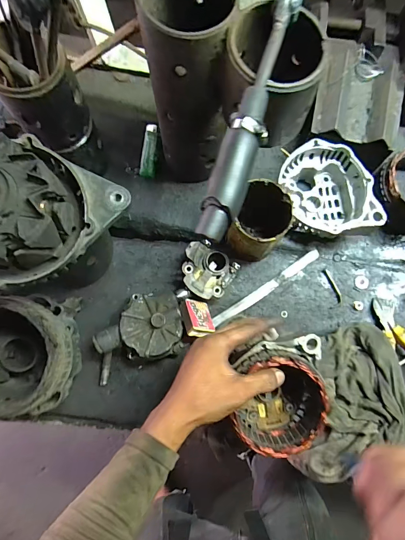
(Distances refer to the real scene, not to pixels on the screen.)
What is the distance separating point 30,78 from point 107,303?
0.891 feet

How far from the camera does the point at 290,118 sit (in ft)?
1.098

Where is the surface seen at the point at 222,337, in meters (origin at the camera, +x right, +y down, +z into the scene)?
(0.023, 0.075, 0.350)

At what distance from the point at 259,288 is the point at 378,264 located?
196 millimetres

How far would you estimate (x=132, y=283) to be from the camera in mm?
496

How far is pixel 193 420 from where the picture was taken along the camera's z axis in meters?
0.309

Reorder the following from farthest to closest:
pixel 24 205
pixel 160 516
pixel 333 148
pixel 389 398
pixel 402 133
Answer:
pixel 160 516 > pixel 402 133 > pixel 333 148 > pixel 389 398 > pixel 24 205

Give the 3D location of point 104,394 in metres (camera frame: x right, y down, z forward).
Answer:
(-0.137, 0.179, 0.461)

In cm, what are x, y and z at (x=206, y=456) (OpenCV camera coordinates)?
(1.3, 67.4, 110.5)

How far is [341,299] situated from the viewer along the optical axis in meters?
0.477

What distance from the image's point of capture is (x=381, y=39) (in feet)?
2.359

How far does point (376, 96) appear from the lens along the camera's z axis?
18.43 inches

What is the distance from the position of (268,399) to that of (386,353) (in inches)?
7.01

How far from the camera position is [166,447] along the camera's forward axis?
299 millimetres

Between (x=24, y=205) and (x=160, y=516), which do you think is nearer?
(x=24, y=205)

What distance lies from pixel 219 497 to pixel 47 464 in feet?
2.134

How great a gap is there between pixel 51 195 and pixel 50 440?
1.219 m

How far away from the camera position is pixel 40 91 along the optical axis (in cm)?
36.3

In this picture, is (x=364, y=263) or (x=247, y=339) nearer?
(x=247, y=339)

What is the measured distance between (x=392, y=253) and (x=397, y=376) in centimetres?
19.4

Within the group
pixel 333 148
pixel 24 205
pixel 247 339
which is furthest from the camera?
pixel 333 148

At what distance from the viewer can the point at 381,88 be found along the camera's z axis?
46.4 cm
